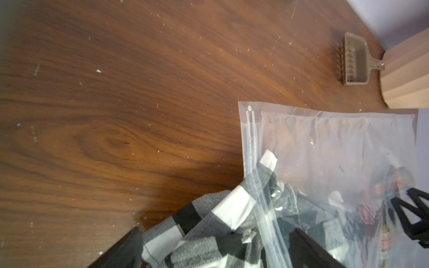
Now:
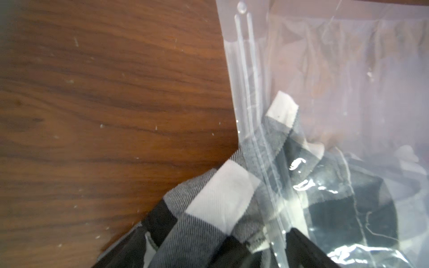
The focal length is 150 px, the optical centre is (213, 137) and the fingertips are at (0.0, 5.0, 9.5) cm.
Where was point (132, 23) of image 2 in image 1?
[186, 100]
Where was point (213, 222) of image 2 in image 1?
[226, 222]
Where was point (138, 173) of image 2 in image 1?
[172, 184]
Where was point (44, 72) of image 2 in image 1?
[137, 118]
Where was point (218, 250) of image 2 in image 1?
[225, 239]
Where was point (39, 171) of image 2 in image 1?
[117, 173]
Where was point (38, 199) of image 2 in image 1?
[111, 191]
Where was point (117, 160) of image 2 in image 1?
[162, 173]
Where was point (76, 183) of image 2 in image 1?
[135, 184]
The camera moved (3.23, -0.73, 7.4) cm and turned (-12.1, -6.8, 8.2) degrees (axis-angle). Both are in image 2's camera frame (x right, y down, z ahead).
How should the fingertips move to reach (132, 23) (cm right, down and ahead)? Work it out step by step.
Match in image 1: (186, 100)
Lens distortion: small
Corrected for the turn = (186, 100) rotated by (12.1, 6.8, -8.2) degrees = (195, 68)
Shift in x = 195 - 132 = 63 px
Pixels from centre = 195 - 213 = -18 px
Depth = (focal length * move right - pixels from centre * move ahead) / shift = (150 * 3.23 - (-18) * 7.4) / 63 = (484.5 - (-133.2)) / 63 = 617.7 / 63 = 9.8 cm
Right of the camera: about -5.3 cm
Down from the camera: about -7.0 cm
Offset = (right, down, depth) - fingertips = (-5.3, -7.0, 9.8) - (0.0, 5.0, 9.5) = (-5.3, -12.0, 0.3) cm
Between the fingers? no
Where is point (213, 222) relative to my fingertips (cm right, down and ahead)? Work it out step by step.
Match in image 1: (226, 222)
Lens distortion: small, but non-square pixels can throw off triangulation
Depth by eye: about 9.4 cm
Right of the camera: about 0.0 cm
Down from the camera: about 5.0 cm
Offset = (right, down, depth) - fingertips = (0.0, 5.0, 9.4) - (0.0, 5.0, 9.5) = (0.0, 0.0, -0.1) cm
Between the fingers? yes
